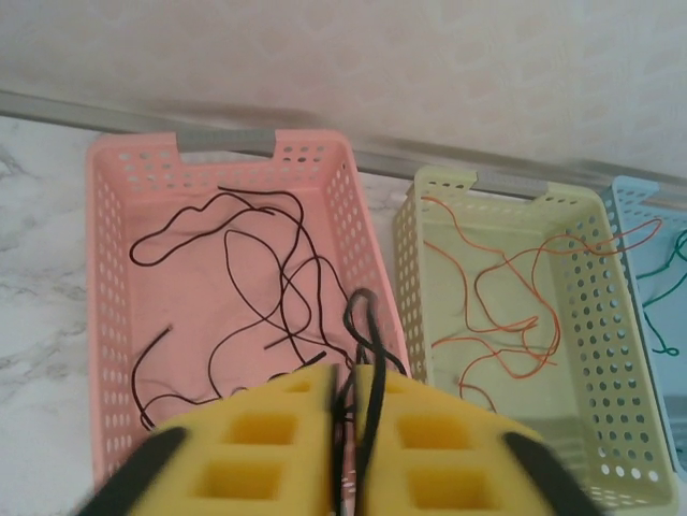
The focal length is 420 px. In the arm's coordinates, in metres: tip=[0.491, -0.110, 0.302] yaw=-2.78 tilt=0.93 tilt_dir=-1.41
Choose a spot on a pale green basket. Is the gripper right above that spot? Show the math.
Pale green basket: at (590, 403)
Going straight down, the gripper lands at: (256, 417)
Offset right in the picture ≈ 0.324 m
Offset up in the picture ≈ 0.020 m
Picture right, in the arm's axes = (cos(yaw), sin(yaw)) = (cos(-2.78), sin(-2.78)) = (-0.935, -0.354)
Picture up, in the arm's axes = (-sin(yaw), cos(yaw)) = (0.354, -0.935)
Move = offset right · picture right + offset up · picture up = 0.324 · (-0.935, -0.354) + 0.020 · (0.354, -0.935) = (-0.296, -0.133) m
New position = tip + move = (0.491, -0.110) + (-0.296, -0.133) = (0.195, -0.243) m
Length of the move = √((-0.296)² + (-0.133)²) = 0.325 m
Lined up (within 0.02 m)? 0.325 ≥ 0.02, so no
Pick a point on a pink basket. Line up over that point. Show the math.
Pink basket: at (142, 182)
Going straight down, the gripper lands at: (256, 417)
Offset right in the picture ≈ -0.119 m
Offset up in the picture ≈ 0.184 m
Picture right, in the arm's axes = (cos(yaw), sin(yaw)) = (cos(-2.78), sin(-2.78)) = (-0.935, -0.354)
Picture up, in the arm's axes = (-sin(yaw), cos(yaw)) = (0.354, -0.935)
Move = offset right · picture right + offset up · picture up = -0.119 · (-0.935, -0.354) + 0.184 · (0.354, -0.935) = (0.176, -0.130) m
New position = tip + move = (0.491, -0.110) + (0.176, -0.130) = (0.667, -0.240) m
Length of the move = √(0.176² + (-0.130)²) = 0.219 m
Lined up before the move (within 0.02 m)? 0.219 ≥ 0.02, so no
